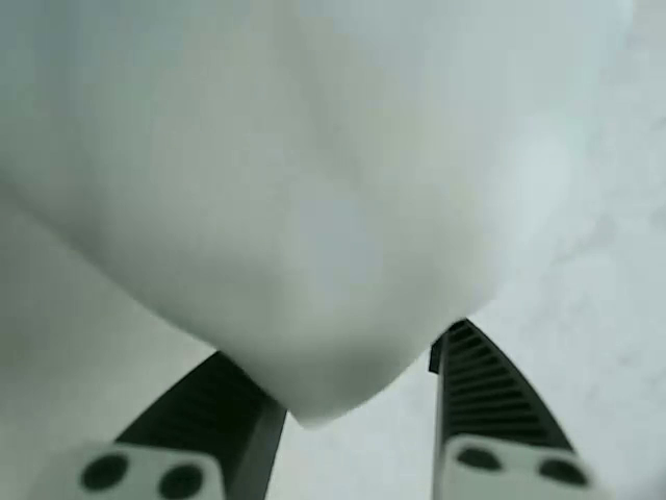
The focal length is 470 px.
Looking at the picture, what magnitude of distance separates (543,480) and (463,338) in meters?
0.044

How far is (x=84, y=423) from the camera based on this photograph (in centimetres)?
13.9

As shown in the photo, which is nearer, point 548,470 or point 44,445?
point 548,470

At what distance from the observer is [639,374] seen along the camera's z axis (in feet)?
0.477

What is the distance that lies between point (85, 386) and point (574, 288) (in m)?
0.144

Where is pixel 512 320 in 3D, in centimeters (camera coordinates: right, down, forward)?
(5.0, 2.0, 13.8)

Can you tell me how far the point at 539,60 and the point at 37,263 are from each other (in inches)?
5.65

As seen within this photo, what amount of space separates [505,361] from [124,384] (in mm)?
105

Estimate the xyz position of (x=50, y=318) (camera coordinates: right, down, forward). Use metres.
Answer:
(-0.080, 0.018, 0.128)

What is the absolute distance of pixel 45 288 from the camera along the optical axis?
126 mm

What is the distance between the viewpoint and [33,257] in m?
0.123

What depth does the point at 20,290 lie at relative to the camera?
0.412 feet

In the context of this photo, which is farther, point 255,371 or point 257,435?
point 255,371

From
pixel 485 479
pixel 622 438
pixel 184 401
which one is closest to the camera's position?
pixel 485 479

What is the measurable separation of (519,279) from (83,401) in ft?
0.428

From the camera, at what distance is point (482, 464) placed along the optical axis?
0.269ft

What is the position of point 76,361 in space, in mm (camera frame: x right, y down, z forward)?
(-75, 31, 133)

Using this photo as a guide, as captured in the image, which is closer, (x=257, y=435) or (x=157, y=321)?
(x=257, y=435)

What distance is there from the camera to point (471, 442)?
8.6cm

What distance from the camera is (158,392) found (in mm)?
137

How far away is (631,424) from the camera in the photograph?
5.93 inches

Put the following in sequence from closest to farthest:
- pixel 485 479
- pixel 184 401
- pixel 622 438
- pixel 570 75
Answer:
pixel 485 479, pixel 184 401, pixel 570 75, pixel 622 438

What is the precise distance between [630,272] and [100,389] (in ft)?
0.512
